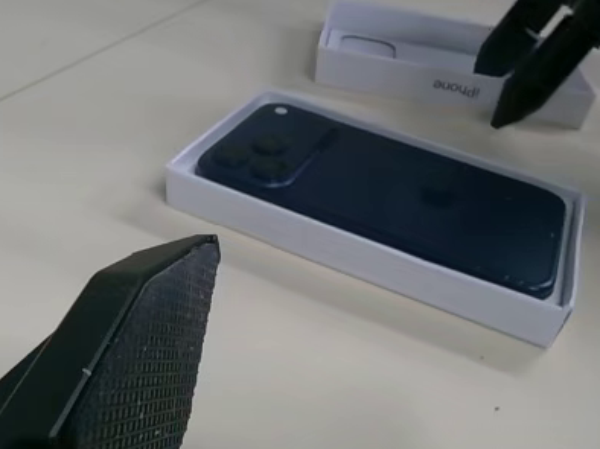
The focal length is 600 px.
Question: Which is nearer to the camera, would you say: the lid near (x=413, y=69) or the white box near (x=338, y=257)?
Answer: white box

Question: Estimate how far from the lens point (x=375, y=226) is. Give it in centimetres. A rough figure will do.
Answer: 23

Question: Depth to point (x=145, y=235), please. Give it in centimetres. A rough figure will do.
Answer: 24

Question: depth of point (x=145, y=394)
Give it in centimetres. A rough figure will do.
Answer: 8

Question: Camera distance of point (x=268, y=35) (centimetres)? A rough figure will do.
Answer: 43

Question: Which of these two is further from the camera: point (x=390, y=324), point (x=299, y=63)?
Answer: point (x=299, y=63)

